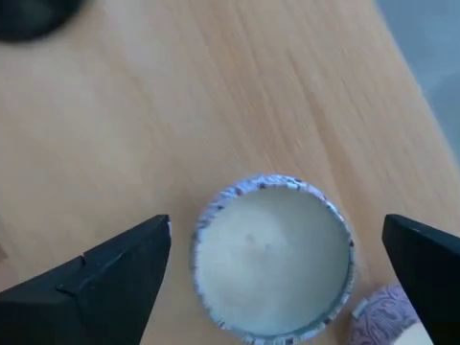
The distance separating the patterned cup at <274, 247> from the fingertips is 0.4 in.
